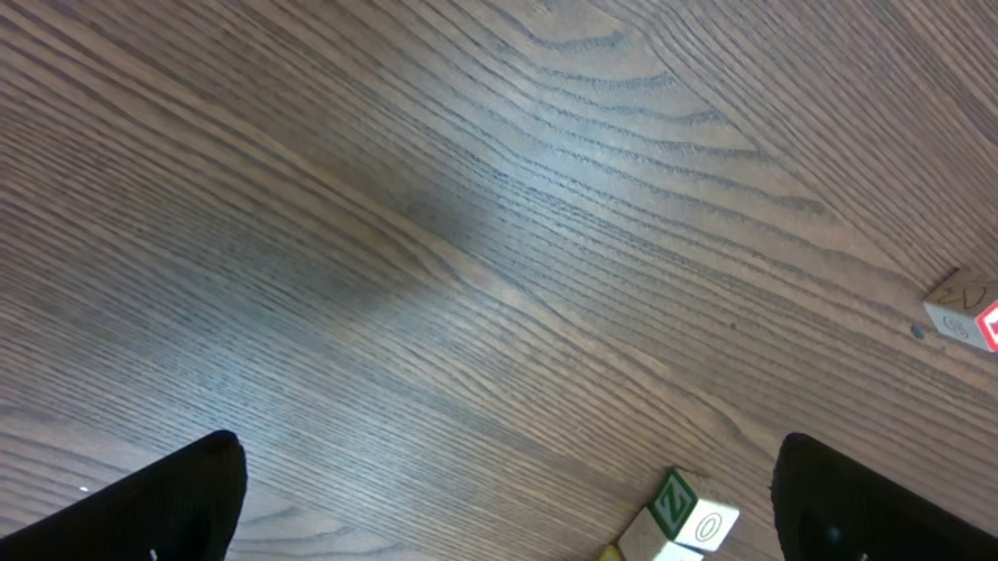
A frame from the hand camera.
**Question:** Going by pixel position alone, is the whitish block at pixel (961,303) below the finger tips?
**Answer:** no

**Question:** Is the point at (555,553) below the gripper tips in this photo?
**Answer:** yes

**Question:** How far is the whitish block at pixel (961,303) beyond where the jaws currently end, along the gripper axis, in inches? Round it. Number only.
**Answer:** 7

